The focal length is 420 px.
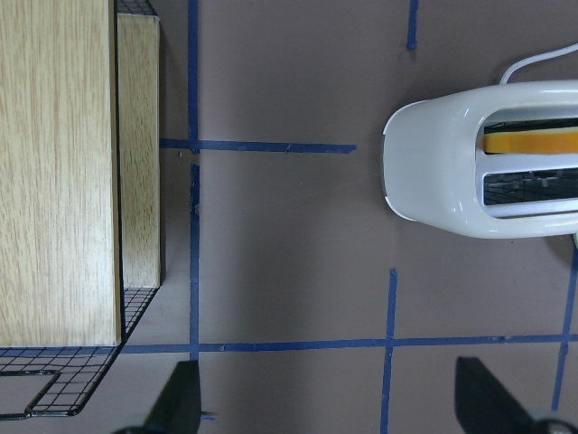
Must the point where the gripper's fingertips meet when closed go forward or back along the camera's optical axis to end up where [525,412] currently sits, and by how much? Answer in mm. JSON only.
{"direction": "back", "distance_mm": 48}

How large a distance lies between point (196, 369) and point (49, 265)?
0.677 ft

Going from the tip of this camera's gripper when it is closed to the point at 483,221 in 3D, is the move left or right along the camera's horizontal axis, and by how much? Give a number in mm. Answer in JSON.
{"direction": "right", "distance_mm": 145}

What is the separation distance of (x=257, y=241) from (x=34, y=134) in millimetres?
260

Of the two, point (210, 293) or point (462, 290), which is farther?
point (462, 290)

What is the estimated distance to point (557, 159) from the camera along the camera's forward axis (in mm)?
336

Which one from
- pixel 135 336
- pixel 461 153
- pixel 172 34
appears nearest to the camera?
pixel 461 153

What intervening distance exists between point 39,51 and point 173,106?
7.20 inches

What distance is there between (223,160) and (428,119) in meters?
0.222

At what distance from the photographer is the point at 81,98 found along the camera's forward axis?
28.2 centimetres

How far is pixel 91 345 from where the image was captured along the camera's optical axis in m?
0.307

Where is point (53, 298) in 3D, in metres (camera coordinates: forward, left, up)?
(0.298, 0.171, -0.059)

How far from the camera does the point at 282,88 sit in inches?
18.35

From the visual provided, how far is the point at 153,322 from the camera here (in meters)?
0.486

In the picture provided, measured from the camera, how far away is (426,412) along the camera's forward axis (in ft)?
1.793

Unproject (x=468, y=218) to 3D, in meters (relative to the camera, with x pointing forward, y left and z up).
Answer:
(0.343, -0.144, -0.002)

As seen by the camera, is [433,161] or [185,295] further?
[185,295]

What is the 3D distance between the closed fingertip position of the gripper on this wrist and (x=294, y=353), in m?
0.370

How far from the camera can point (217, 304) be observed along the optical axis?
492mm

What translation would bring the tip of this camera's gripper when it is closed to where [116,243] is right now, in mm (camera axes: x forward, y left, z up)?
(139, 138, 39)

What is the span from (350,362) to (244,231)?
0.214m

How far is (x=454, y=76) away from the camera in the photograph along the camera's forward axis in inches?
19.22

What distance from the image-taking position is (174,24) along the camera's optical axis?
17.43 inches

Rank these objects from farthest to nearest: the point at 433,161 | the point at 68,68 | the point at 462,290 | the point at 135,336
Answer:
the point at 462,290, the point at 135,336, the point at 433,161, the point at 68,68

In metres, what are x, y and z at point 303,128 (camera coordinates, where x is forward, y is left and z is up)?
(0.475, -0.012, 0.099)

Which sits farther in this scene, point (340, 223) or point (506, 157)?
point (340, 223)

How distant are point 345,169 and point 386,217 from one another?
0.255ft
